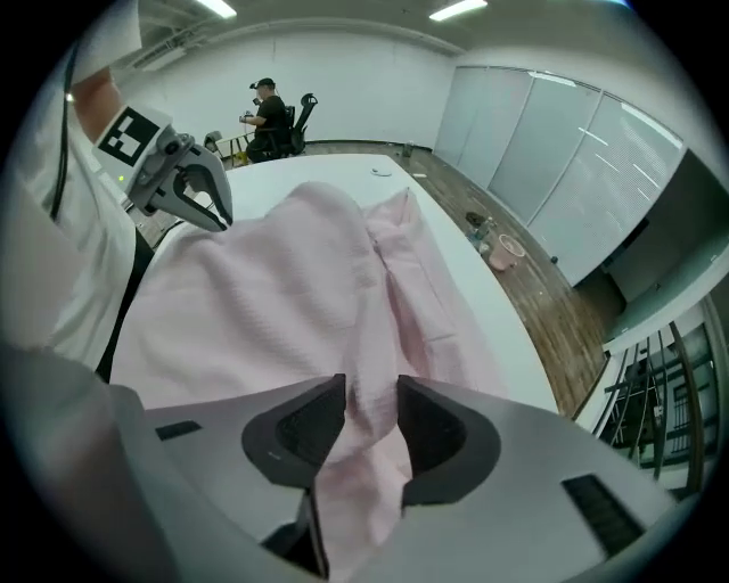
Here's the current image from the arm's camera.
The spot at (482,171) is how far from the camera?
202.4 centimetres
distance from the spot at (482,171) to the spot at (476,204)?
53.3 centimetres
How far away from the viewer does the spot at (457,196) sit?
227.2 centimetres
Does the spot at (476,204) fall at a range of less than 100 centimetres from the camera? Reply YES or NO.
NO
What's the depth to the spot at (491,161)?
183.5 centimetres
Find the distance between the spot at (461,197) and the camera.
229.5 centimetres
